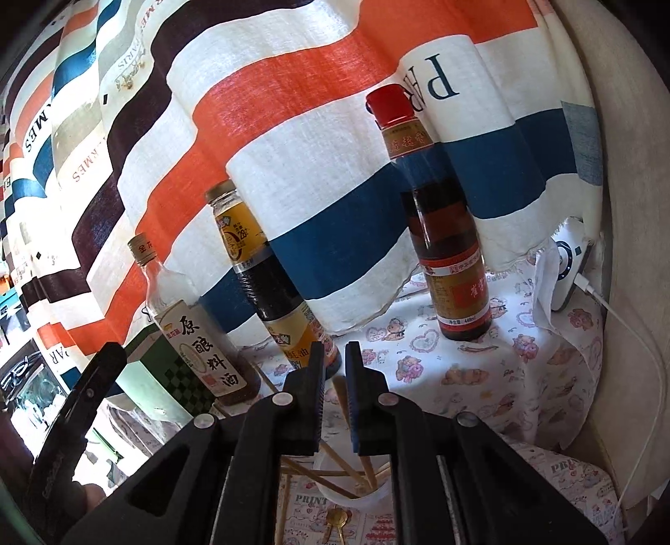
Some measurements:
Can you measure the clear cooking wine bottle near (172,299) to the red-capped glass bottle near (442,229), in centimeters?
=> 29.1 centimetres.
